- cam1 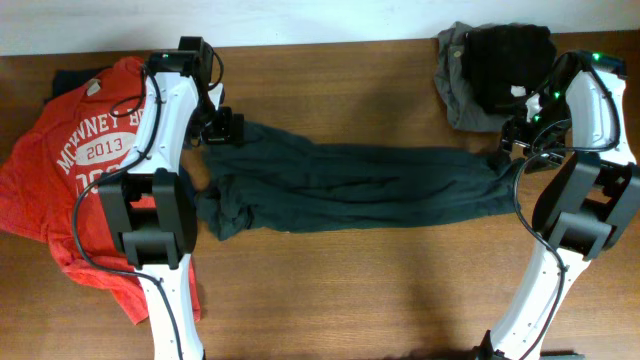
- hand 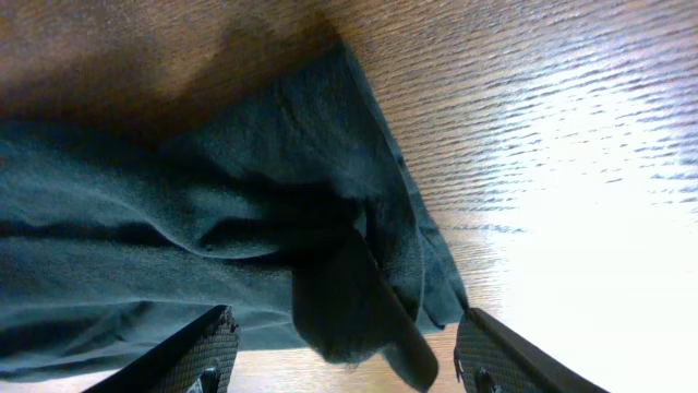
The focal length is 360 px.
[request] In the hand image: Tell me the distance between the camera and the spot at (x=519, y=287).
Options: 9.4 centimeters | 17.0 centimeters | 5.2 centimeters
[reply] 17.0 centimeters
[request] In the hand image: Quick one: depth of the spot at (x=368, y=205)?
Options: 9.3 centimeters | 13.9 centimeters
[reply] 13.9 centimeters
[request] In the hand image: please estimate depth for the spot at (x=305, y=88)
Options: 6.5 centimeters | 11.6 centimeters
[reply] 11.6 centimeters
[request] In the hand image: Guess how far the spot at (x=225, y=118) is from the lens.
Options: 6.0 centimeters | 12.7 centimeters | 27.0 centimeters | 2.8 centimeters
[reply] 12.7 centimeters
